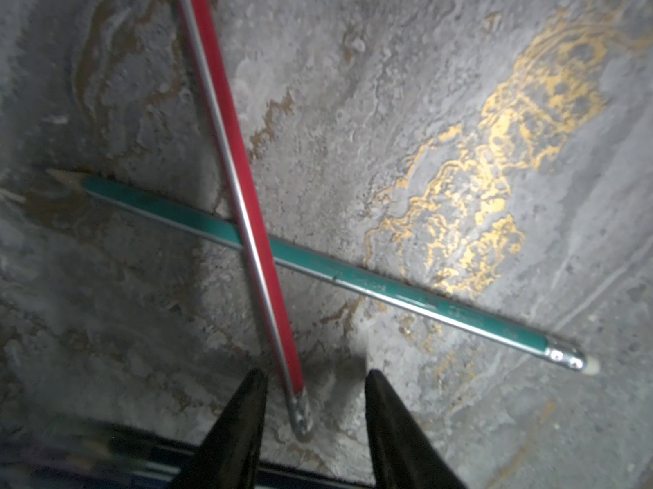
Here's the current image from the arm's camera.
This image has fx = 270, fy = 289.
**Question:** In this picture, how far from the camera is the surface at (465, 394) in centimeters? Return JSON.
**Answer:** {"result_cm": 10.6}

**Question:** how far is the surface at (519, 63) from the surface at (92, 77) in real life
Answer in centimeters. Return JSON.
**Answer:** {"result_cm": 11.7}

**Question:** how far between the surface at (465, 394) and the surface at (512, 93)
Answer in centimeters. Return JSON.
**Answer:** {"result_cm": 9.5}

